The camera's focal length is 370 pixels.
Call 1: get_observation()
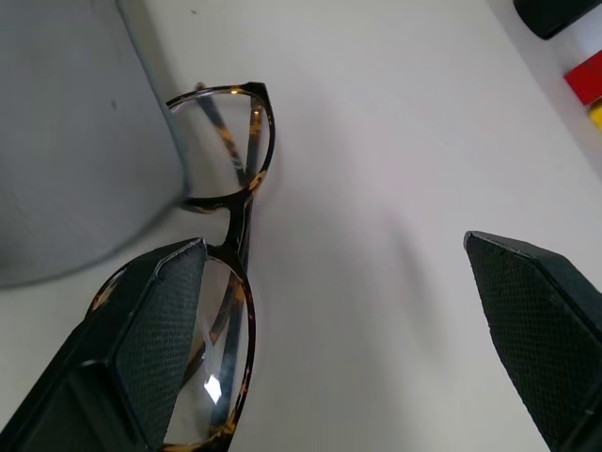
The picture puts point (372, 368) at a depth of 14 cm.
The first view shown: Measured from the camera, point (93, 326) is 6 cm away.
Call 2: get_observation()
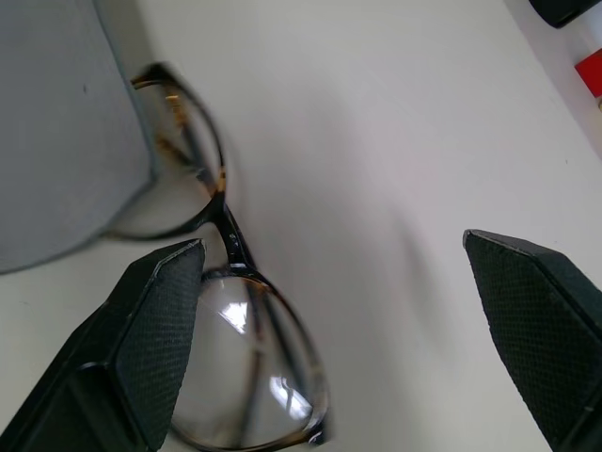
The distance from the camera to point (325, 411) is 12 cm.
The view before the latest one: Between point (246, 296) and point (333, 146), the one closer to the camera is point (246, 296).
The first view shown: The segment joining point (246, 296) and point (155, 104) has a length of 8 cm.
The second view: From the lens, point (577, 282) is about 7 cm away.
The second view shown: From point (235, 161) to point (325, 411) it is 9 cm.
